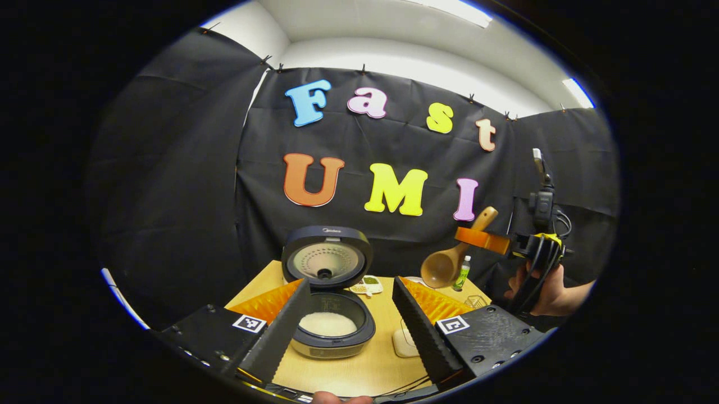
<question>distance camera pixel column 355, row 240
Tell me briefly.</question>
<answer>The distance between the lens and pixel column 355, row 240 is 0.377 m.</answer>
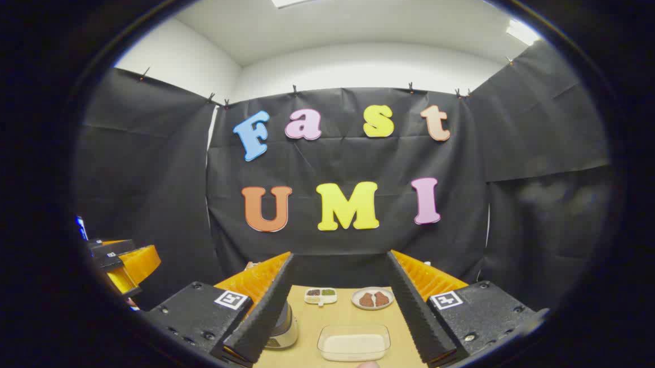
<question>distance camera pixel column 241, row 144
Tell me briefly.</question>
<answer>The distance between the lens and pixel column 241, row 144 is 1.040 m.</answer>
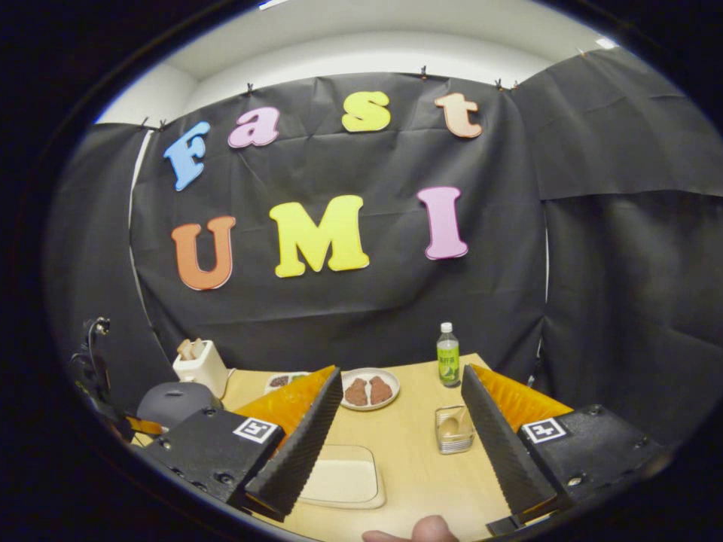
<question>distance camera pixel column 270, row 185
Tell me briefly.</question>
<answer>The distance between the lens and pixel column 270, row 185 is 0.835 m.</answer>
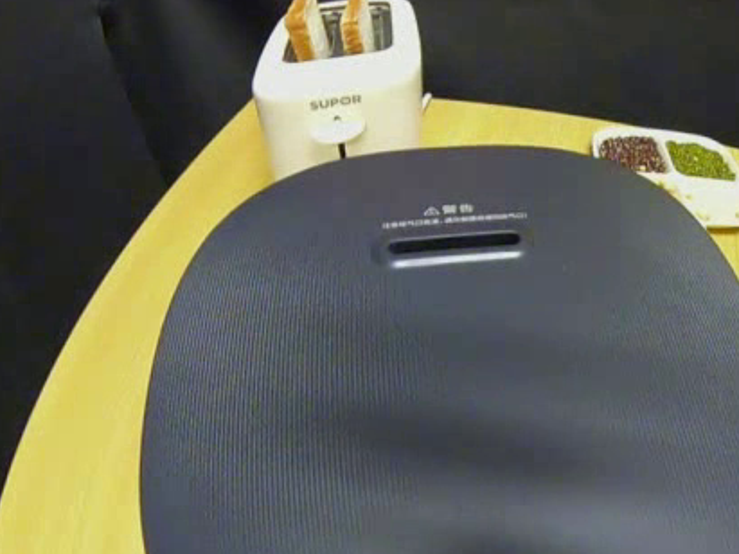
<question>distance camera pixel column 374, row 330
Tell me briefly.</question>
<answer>The distance between the lens and pixel column 374, row 330 is 0.173 m.</answer>
